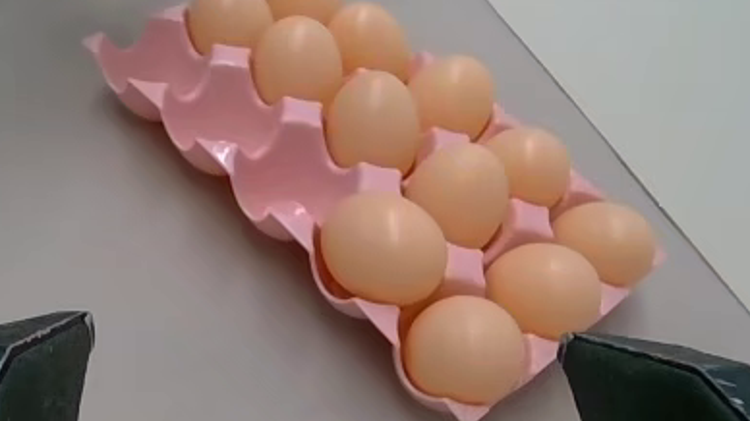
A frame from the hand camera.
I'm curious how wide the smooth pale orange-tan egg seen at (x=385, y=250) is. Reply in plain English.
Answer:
Side to side, the width of the smooth pale orange-tan egg seen at (x=385, y=250) is about 4.5 centimeters.
